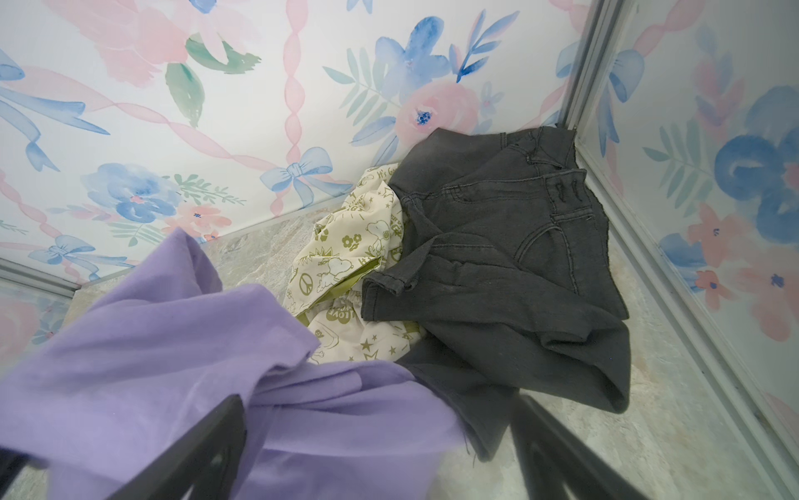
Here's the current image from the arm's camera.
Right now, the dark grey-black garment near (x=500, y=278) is 0.296 m from the gripper tips.
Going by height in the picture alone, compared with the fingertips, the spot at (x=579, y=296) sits higher.
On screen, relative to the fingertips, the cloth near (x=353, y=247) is higher.
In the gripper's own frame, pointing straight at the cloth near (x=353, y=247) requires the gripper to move down.
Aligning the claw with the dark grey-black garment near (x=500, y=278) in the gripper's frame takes 0.154 m right and 0.099 m down.
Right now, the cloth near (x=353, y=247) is 0.310 m from the gripper tips.
